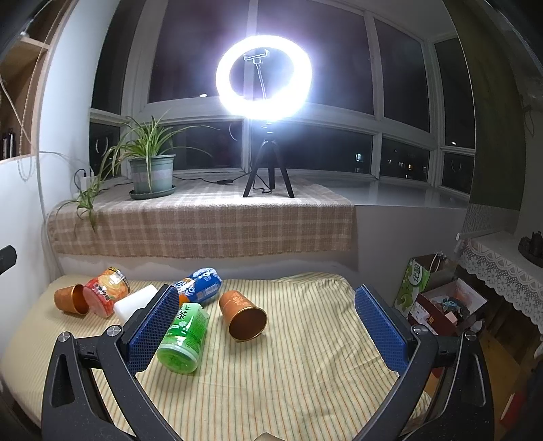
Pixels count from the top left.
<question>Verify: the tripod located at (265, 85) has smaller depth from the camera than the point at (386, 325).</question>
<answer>no</answer>
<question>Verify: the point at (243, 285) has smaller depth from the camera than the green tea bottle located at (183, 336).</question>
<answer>no</answer>
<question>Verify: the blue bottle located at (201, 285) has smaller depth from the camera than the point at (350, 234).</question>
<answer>yes</answer>
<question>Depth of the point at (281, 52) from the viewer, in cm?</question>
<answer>about 41.8 centimeters</answer>
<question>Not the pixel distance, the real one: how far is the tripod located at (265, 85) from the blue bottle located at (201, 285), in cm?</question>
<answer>about 52.6 centimeters</answer>
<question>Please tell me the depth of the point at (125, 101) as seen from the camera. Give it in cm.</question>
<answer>about 85.4 centimeters</answer>
